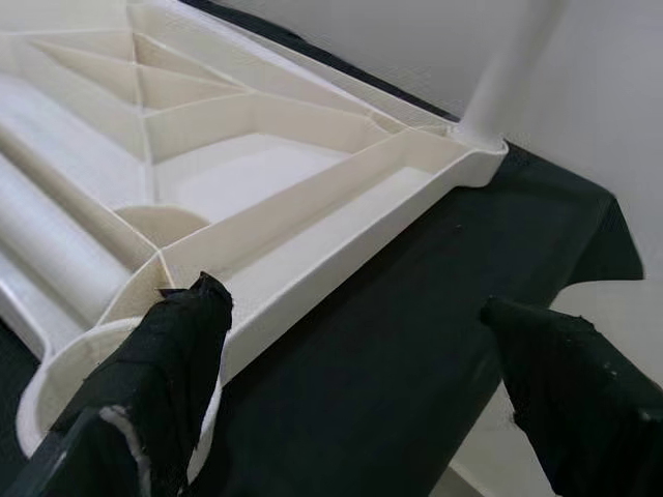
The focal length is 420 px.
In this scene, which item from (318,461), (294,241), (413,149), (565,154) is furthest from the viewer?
(565,154)

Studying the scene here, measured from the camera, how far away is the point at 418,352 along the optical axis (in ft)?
0.760

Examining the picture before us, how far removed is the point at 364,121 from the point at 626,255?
0.340 meters

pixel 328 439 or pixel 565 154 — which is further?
pixel 565 154

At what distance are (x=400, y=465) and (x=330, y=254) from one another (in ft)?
0.334

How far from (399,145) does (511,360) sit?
11.07 inches

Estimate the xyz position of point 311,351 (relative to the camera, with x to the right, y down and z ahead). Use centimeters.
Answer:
(-1.2, 5.4, 21.8)

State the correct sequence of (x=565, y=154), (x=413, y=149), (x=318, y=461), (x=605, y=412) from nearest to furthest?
(x=605, y=412) < (x=318, y=461) < (x=413, y=149) < (x=565, y=154)

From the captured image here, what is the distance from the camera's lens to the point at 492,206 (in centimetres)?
38.3

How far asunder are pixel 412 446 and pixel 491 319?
0.114 m

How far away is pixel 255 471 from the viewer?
16.8 centimetres

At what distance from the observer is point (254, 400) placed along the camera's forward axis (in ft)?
0.626

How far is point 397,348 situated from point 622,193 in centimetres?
41.7

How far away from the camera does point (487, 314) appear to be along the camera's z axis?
105 millimetres

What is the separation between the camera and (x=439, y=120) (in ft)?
1.294

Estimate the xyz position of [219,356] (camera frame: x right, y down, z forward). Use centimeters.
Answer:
(-2.6, 2.4, 9.4)

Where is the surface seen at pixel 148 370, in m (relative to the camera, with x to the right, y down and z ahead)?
(-0.028, 0.018, 0.063)

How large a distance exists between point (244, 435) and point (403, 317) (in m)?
0.113

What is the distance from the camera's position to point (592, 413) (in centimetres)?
6.8

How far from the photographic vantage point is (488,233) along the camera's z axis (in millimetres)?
344

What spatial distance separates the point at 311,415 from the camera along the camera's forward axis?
19.1 centimetres

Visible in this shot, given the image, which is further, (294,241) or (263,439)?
(294,241)
